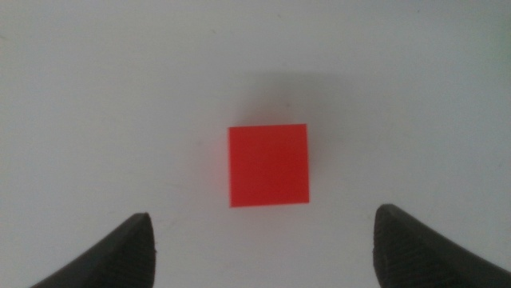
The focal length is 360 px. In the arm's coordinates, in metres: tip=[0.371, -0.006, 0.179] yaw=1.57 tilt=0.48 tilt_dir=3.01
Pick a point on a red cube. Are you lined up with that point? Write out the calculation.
Red cube: at (269, 165)
Spot straight below the gripper: (254, 207)
Offset right in the image: about 0.010 m
Offset up in the image: about 0.026 m
Image right, in the arm's axes = (cos(yaw), sin(yaw)) = (cos(1.57), sin(1.57)) = (0.001, 1.000)
Image up, in the arm's axes = (-sin(yaw), cos(yaw)) = (-1.000, 0.001)
Move = offset right * image right + offset up * image up = 0.010 * (0.001, 1.000) + 0.026 * (-1.000, 0.001) = (-0.026, 0.010) m
New position = tip + move = (0.371, -0.006) + (-0.026, 0.010) = (0.345, 0.004) m
Length of the move = sqrt((-0.026)^2 + 0.010^2) = 0.028 m
Lined up (within 0.02 m)? 0.028 >= 0.02, so no
